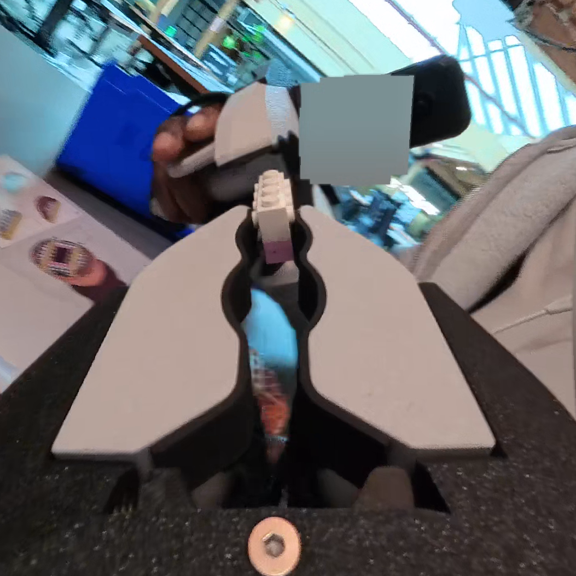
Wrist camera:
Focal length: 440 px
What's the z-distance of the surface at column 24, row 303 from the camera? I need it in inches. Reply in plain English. In this image, the depth of the surface at column 24, row 303 is roughly 9.5 in.
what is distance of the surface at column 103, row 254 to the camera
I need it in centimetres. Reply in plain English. The range from the camera to the surface at column 103, row 254 is 34.4 cm.
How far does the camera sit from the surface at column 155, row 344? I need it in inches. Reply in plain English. The surface at column 155, row 344 appears at a camera distance of 3.2 in.
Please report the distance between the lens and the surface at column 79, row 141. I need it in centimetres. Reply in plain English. From the lens, the surface at column 79, row 141 is about 38.3 cm away.
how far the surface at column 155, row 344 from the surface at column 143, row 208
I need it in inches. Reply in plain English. The distance separating the surface at column 155, row 344 and the surface at column 143, row 208 is roughly 15.1 in.
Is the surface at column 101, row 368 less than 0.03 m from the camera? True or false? False
